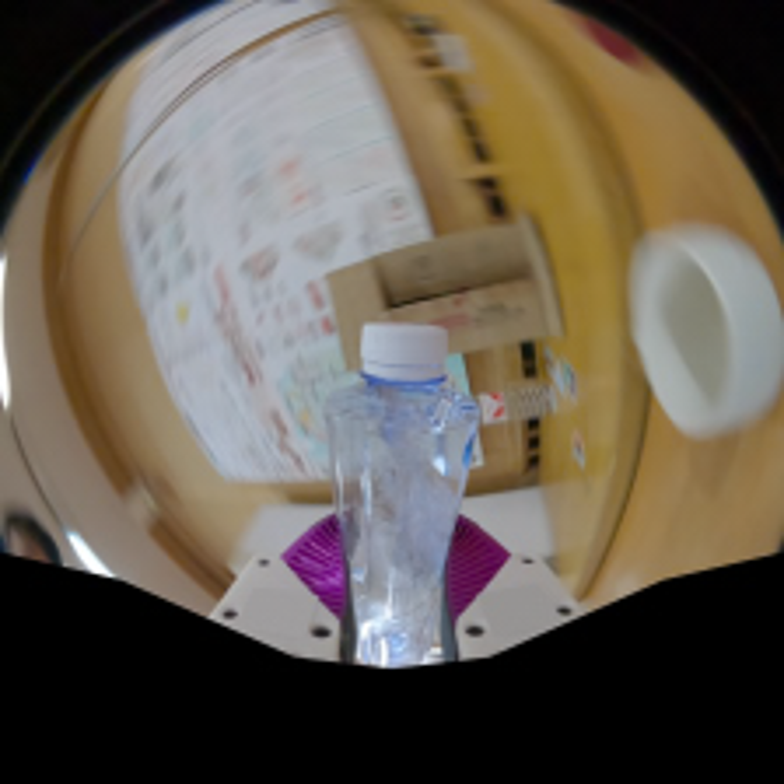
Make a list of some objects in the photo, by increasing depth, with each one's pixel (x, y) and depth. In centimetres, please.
- cardboard box: [491, 288], 49.3 cm
- printed paper sheet: [288, 169], 61.9 cm

